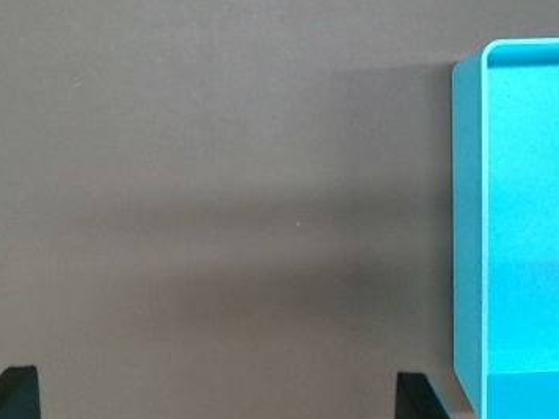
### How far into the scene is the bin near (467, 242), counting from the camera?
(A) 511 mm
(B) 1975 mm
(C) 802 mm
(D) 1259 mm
A

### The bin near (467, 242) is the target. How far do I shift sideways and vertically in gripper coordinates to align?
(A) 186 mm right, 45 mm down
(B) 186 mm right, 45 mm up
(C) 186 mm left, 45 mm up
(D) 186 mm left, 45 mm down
A

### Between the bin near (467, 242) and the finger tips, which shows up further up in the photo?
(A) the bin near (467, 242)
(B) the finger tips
A

